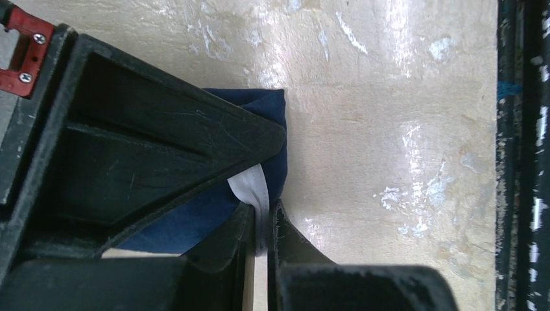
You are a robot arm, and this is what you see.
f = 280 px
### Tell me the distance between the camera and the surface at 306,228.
About 6.3 in.

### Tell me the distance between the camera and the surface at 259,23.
About 5.2 in.

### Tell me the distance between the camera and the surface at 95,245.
About 3.6 in.

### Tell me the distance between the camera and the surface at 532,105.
About 5.0 in.

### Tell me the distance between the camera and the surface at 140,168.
About 3.8 in.

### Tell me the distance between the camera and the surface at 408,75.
About 5.2 in.

